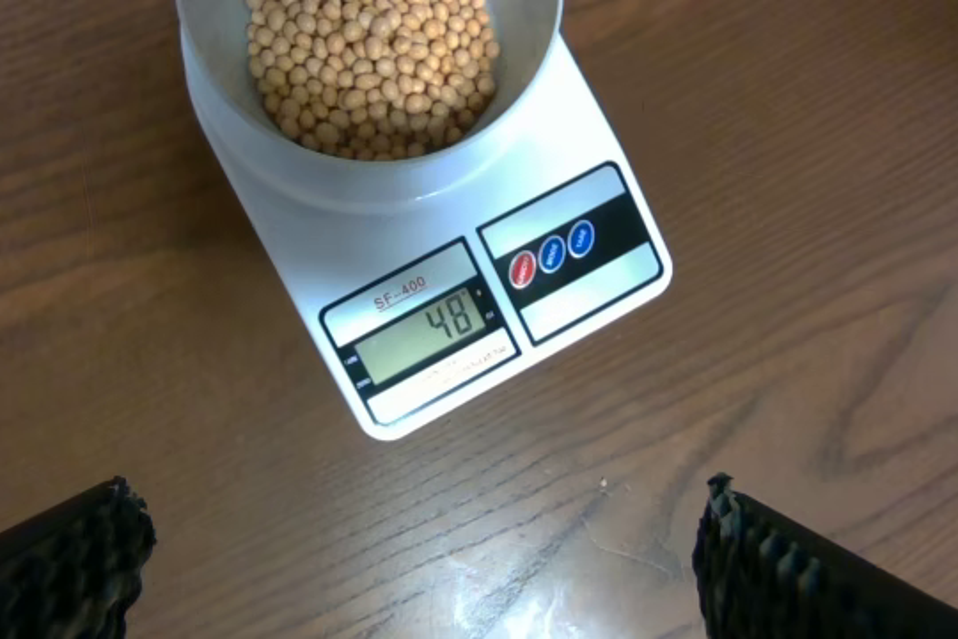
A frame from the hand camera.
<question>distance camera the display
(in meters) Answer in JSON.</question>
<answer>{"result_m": 0.238}</answer>
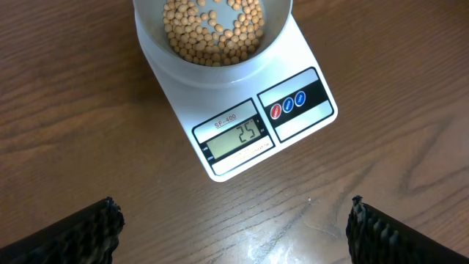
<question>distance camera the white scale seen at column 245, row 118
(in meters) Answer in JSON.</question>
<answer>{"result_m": 0.237}</answer>
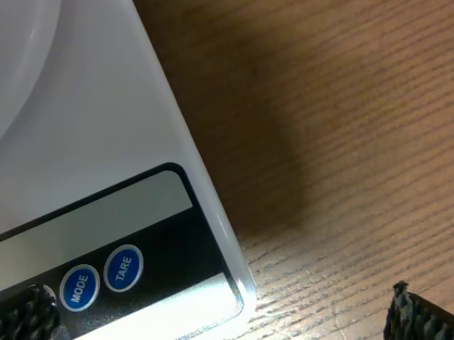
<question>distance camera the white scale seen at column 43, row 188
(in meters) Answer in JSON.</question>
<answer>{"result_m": 0.098}</answer>
